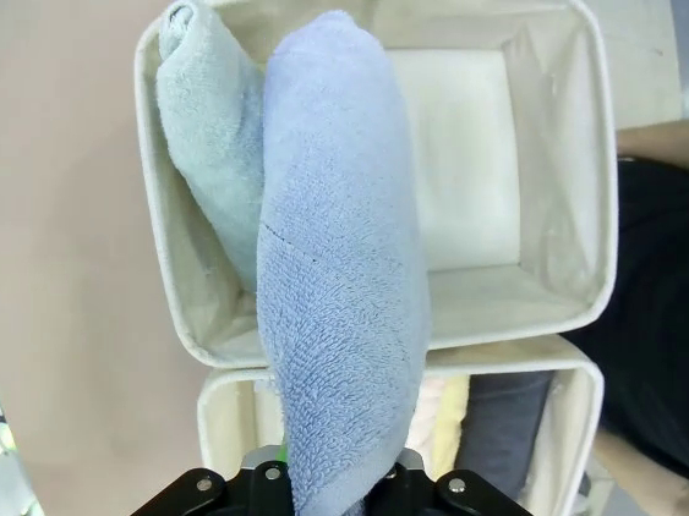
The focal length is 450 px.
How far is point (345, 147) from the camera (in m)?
0.140
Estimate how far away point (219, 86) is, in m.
0.191
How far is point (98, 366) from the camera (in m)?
0.421
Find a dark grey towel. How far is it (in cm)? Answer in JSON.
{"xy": [502, 421], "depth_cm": 34.8}
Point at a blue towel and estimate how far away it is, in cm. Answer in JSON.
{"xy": [342, 296], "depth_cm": 11.9}
